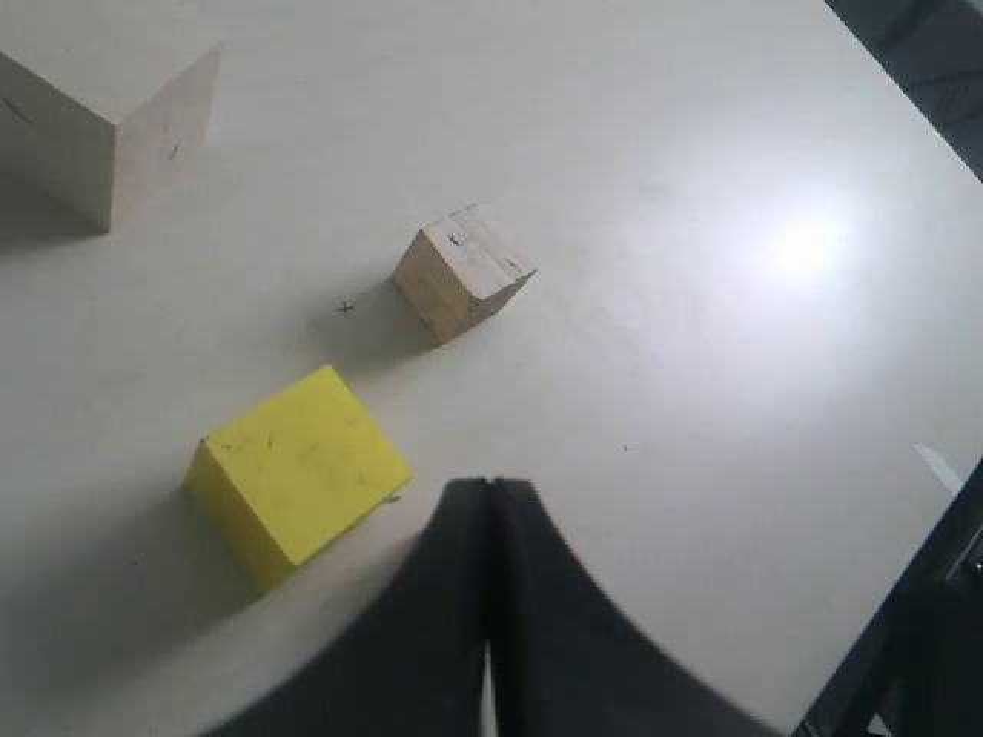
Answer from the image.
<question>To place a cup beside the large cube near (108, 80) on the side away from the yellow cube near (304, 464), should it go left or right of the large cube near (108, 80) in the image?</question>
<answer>Left</answer>
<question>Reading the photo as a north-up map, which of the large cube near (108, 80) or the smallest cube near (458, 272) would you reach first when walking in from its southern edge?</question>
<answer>The smallest cube</answer>
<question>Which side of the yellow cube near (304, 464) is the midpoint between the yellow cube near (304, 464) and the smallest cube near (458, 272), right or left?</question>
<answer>Right</answer>
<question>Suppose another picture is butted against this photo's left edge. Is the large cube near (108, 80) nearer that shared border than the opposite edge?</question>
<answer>Yes</answer>
